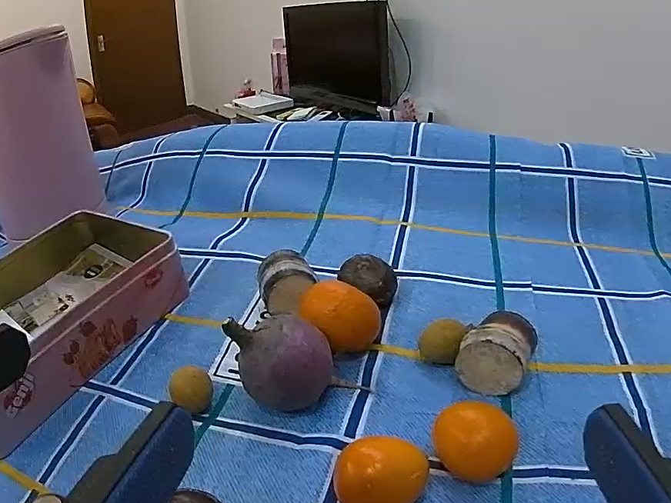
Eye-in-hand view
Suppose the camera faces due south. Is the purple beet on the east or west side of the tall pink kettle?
West
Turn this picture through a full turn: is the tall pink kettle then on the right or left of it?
Left
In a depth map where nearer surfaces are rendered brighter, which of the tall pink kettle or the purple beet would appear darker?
The tall pink kettle
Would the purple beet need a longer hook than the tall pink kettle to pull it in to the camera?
No
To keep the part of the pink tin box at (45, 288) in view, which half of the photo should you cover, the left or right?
Right
